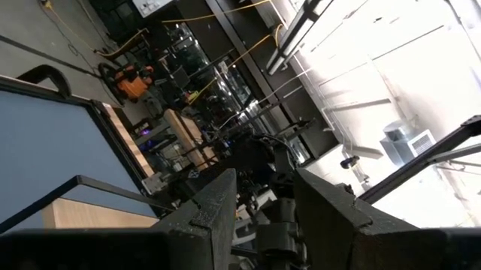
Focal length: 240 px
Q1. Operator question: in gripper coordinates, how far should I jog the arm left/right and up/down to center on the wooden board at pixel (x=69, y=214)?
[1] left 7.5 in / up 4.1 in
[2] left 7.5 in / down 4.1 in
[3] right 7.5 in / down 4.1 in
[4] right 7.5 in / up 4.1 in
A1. 2

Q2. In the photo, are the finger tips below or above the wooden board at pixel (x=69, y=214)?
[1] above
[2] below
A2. 1

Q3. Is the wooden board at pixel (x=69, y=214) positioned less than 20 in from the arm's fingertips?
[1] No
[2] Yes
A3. 2

